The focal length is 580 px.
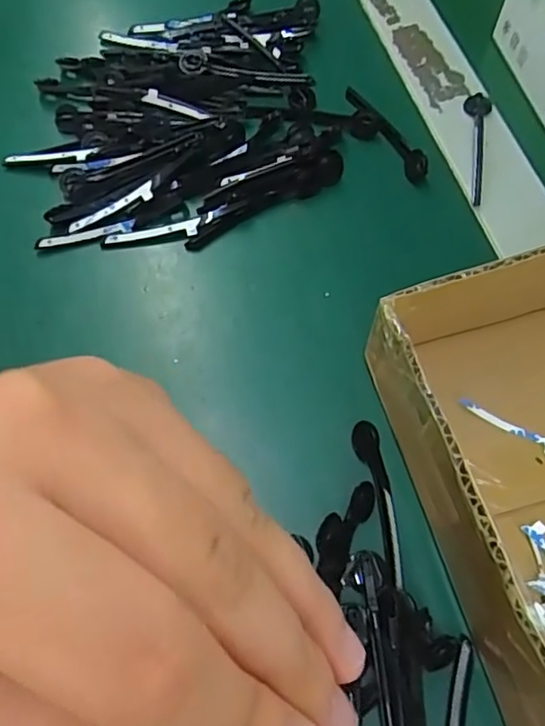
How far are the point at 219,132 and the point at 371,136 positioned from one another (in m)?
0.079

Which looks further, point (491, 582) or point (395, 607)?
point (395, 607)

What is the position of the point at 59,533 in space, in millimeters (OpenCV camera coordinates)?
(-33, 26, 89)

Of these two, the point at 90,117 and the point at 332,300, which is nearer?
the point at 332,300

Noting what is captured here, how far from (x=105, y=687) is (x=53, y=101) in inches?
12.46

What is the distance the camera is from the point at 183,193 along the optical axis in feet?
0.939

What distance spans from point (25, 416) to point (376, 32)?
0.326 meters

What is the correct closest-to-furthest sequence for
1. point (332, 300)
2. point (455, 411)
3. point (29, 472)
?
point (29, 472)
point (455, 411)
point (332, 300)

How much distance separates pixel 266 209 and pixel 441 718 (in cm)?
22.5

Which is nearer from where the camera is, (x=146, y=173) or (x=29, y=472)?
(x=29, y=472)

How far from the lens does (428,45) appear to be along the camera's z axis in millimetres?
335

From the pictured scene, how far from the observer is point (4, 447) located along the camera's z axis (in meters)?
0.090

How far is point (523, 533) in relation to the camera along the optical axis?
0.714 feet

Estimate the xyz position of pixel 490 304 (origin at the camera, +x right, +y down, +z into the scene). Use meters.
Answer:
(0.089, -0.024, 0.236)

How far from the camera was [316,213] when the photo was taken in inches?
11.25

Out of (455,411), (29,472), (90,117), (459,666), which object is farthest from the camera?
(90,117)

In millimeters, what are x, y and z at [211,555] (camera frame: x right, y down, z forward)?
(-11, 34, 101)

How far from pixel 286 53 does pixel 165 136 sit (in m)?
0.085

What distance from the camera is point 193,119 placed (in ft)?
0.984

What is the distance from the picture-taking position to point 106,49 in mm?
326

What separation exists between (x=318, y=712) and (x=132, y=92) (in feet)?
0.972

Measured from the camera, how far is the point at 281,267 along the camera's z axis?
0.271 metres

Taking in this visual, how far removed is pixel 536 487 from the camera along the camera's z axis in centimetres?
22.5
